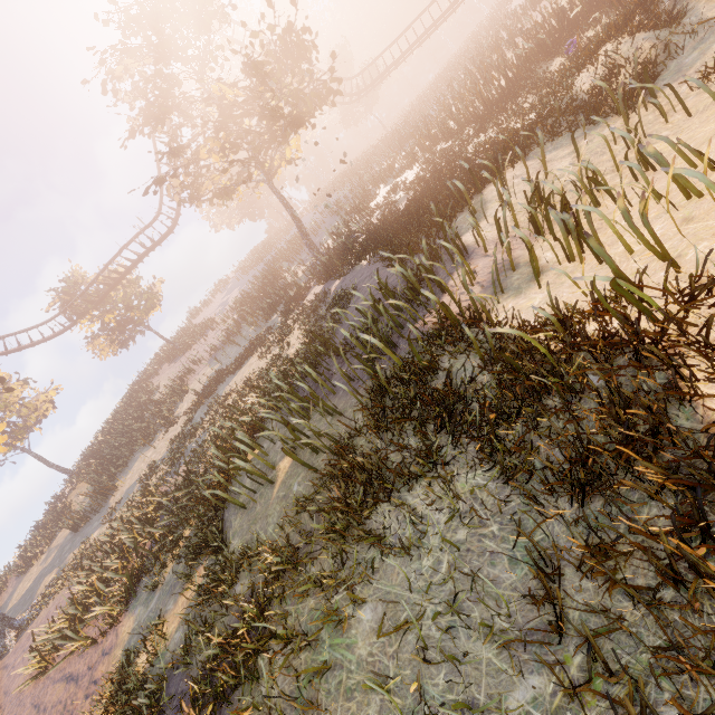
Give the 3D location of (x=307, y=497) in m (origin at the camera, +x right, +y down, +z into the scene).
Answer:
(-0.78, 2.21, 5.64)

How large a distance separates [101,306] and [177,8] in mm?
27729

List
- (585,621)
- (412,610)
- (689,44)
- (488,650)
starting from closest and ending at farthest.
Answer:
(585,621) < (488,650) < (412,610) < (689,44)

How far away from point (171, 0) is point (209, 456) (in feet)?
62.6

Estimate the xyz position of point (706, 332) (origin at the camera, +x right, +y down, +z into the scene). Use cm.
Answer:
(280, -20, 286)

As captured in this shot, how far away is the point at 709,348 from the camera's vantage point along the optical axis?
2943mm

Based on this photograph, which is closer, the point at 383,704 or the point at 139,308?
the point at 383,704

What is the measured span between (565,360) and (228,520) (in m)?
7.53

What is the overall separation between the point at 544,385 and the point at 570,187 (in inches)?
253

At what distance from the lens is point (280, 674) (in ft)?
12.5

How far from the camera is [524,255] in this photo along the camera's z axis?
280 inches

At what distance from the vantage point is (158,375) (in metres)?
38.3

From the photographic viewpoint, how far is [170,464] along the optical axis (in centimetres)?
1655

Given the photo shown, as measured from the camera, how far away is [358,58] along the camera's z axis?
68.4 meters

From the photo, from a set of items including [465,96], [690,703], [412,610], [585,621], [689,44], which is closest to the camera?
[690,703]

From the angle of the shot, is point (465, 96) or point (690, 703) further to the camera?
point (465, 96)

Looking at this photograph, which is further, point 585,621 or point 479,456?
point 479,456

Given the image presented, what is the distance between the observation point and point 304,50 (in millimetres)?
17000

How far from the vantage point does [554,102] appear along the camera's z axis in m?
10.1

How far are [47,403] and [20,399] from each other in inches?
107

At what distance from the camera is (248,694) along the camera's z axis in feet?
13.0

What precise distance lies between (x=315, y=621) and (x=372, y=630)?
621mm

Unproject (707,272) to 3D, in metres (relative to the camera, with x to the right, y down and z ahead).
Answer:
(3.14, -0.77, 3.20)
